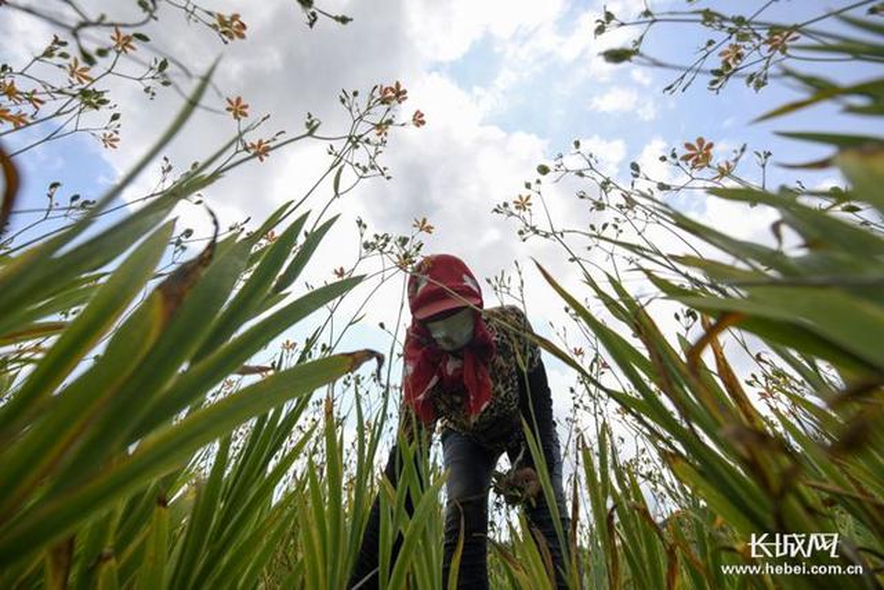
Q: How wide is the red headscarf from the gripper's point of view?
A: 27 cm
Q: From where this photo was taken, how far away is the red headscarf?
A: 208 cm
